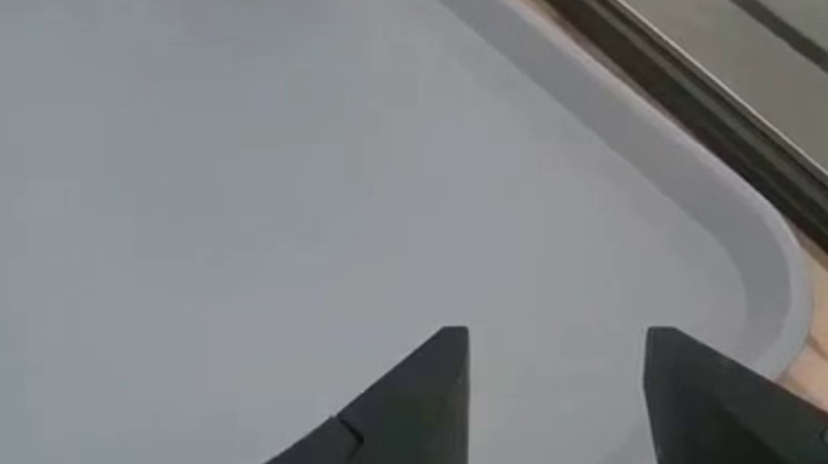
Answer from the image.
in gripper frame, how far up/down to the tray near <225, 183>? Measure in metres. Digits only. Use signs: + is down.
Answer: 0.038
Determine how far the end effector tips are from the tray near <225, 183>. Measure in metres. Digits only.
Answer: 0.255
